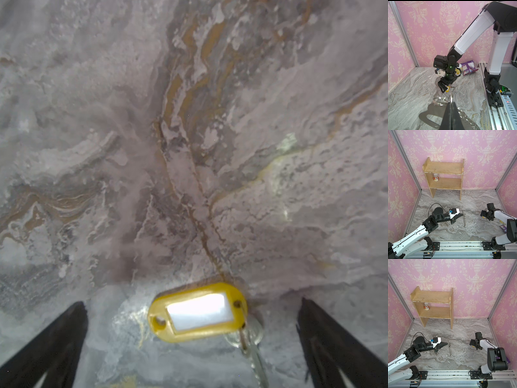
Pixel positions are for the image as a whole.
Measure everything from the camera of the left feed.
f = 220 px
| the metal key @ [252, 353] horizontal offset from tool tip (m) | right by 0.030 |
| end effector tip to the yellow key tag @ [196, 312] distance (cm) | 1.1 |
